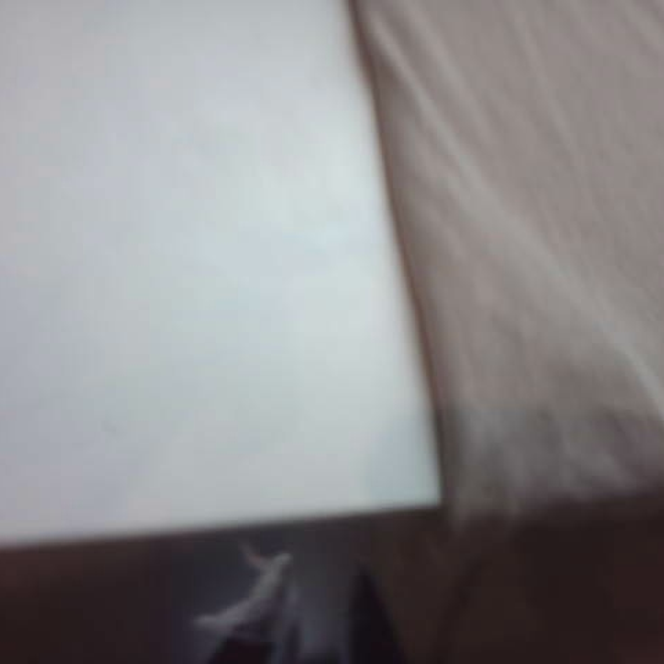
Only counting the approach direction, the beige cloth seen at column 599, row 162 is forward of the fingertip plane by 7.8 in.
To be aimed dead at the beige cloth seen at column 599, row 162, I should move in my camera view up.
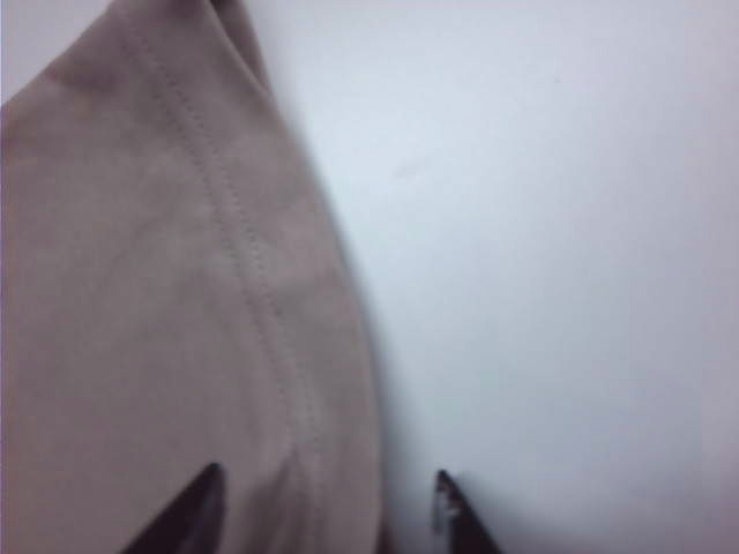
Only counting the approach direction, the beige cloth seen at column 183, row 334 is forward of the fingertip plane by 1.7 in.
